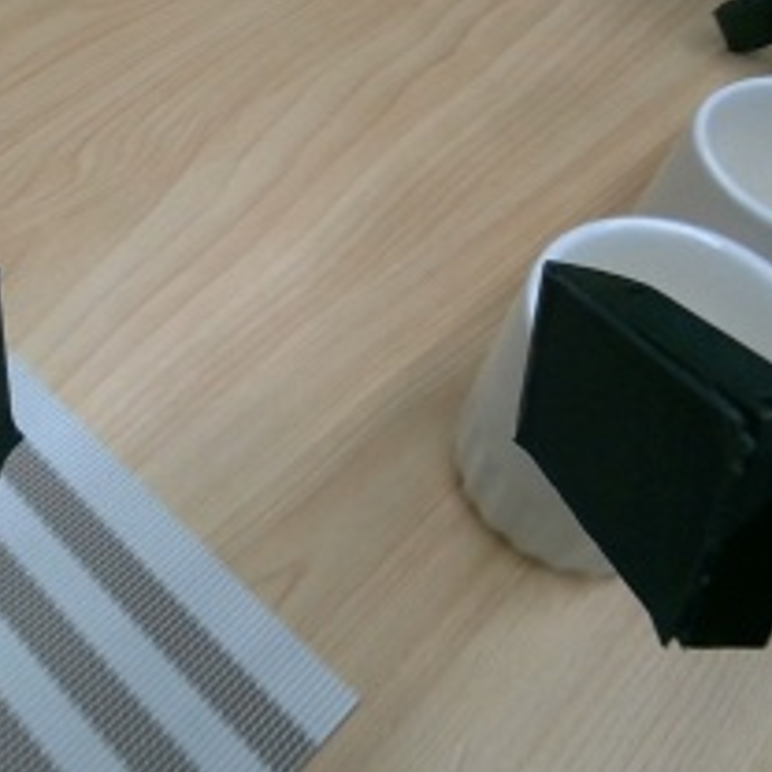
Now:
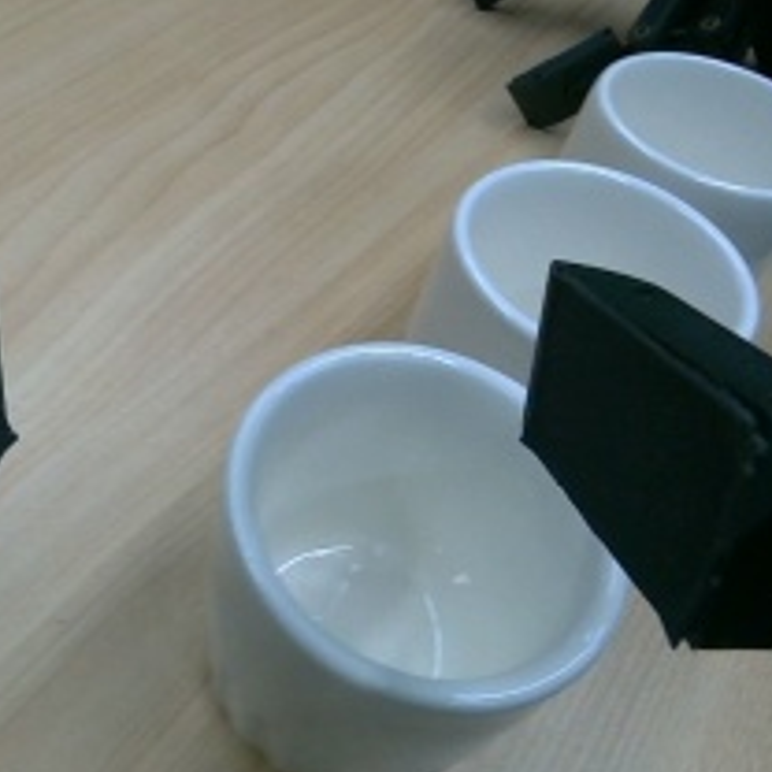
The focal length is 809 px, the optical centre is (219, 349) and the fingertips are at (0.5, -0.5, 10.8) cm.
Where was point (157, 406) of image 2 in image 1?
[401, 280]
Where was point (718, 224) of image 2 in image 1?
out of view
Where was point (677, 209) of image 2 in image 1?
out of view
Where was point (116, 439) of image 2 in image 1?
[369, 305]
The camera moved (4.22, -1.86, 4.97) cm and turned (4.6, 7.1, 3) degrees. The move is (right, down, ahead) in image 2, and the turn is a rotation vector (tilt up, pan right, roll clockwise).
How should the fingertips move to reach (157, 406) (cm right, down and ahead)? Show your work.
Same point in image 1: (401, 280)
Lens distortion: small
Without the rotation = (401, 280) rotated by (-4.6, -7.1, -3) degrees = (295, 339)
Shift in x = 295 - 157 = 138 px
Pixels from centre = 295 - 219 = 76 px
Depth = (focal length × move right - pixels from centre × move ahead) / shift = (809 × 4.22 - 76 × 4.97) / 138 = (3413.98 - 377.72) / 138 = 3036.26 / 138 = 22.0 cm
Right of the camera = (x - centre x) × depth / focal length = (157 - 219) × 22.0 / 809 = -1.7 cm
Down from the camera = (y - centre y) × depth / focal length = (406 - 349) × 22.0 / 809 = 1.6 cm
Offset = (right, down, depth) - fingertips = (-1.7, 1.6, 22.0) - (0.5, -0.5, 10.8) = (-2.2, 2.1, 11.2) cm
Would closing now pinch that exact spot? no
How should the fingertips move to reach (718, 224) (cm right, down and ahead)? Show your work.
Same point in image 1: out of view, so can't triangulate
Estimated depth ≈ 19.3 cm
Right of the camera = (x - centre x) × depth / focal length = (718 - 219) × 19.3 / 809 = 11.9 cm
Down from the camera = (y - centre y) × depth / focal length = (224 - 349) × 19.3 / 809 = -3.0 cm
Offset = (right, down, depth) - fingertips = (11.9, -3.0, 19.3) - (0.5, -0.5, 10.8) = (11.4, -2.5, 8.5) cm
Would closing now pinch that exact spot? no
